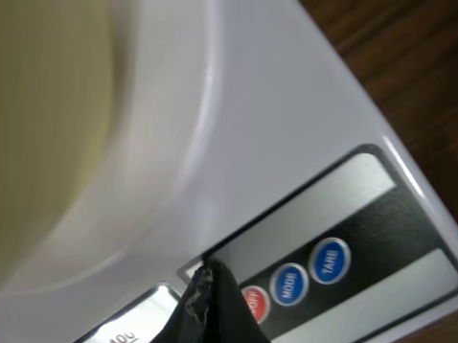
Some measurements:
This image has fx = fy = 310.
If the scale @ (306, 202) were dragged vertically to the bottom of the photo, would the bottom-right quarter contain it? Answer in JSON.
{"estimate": "yes"}
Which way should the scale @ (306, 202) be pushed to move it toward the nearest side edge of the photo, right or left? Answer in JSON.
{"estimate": "right"}
